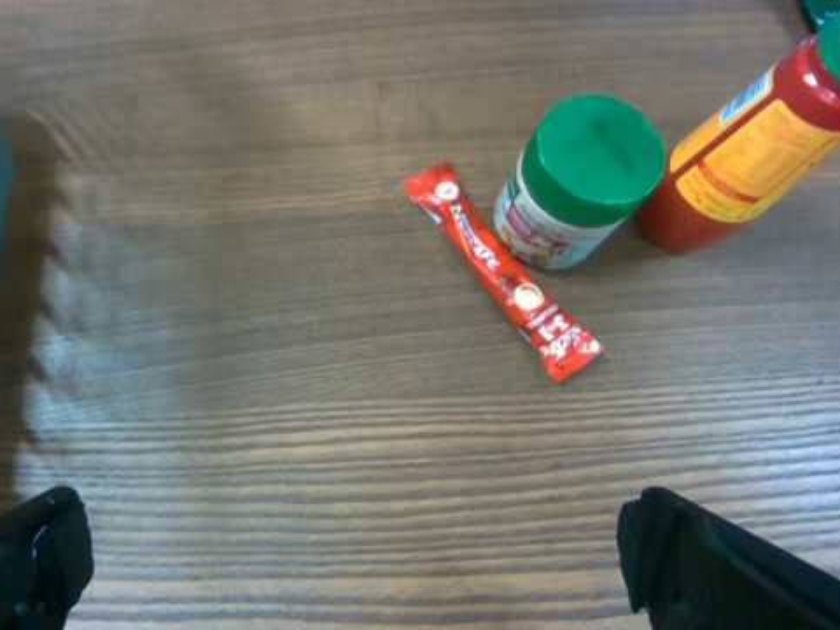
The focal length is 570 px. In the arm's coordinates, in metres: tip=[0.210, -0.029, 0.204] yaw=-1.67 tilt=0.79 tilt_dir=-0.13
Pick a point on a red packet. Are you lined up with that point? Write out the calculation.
Red packet: at (566, 343)
Going straight down, the gripper lands at: (347, 514)
Gap right in the image ≈ 0.123 m
Gap up in the image ≈ 0.094 m
Image right, in the arm's axes = (cos(yaw), sin(yaw)) = (cos(-1.67), sin(-1.67)) = (-0.099, -0.995)
Image up, in the arm's axes = (-sin(yaw), cos(yaw)) = (0.995, -0.099)
Move = gap right * image right + gap up * image up = 0.123 * (-0.099, -0.995) + 0.094 * (0.995, -0.099) = (0.081, -0.132) m
New position = tip + move = (0.210, -0.029) + (0.081, -0.132) = (0.291, -0.161) m
Distance to move = sqrt(0.081^2 + (-0.132)^2) = 0.155 m
Lined up (within 0.02 m)? 0.155 >= 0.02, so no
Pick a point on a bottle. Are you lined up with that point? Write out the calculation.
Bottle: at (741, 160)
Going straight down, the gripper lands at: (347, 514)
Gap right in the image ≈ 0.191 m
Gap up in the image ≈ 0.168 m
Image right, in the arm's axes = (cos(yaw), sin(yaw)) = (cos(-1.67), sin(-1.67)) = (-0.099, -0.995)
Image up, in the arm's axes = (-sin(yaw), cos(yaw)) = (0.995, -0.099)
Move = gap right * image right + gap up * image up = 0.191 * (-0.099, -0.995) + 0.168 * (0.995, -0.099) = (0.148, -0.207) m
New position = tip + move = (0.210, -0.029) + (0.148, -0.207) = (0.358, -0.236) m
Distance to move = sqrt(0.148^2 + (-0.207)^2) = 0.254 m
Lined up (within 0.02 m)? 0.254 >= 0.02, so no
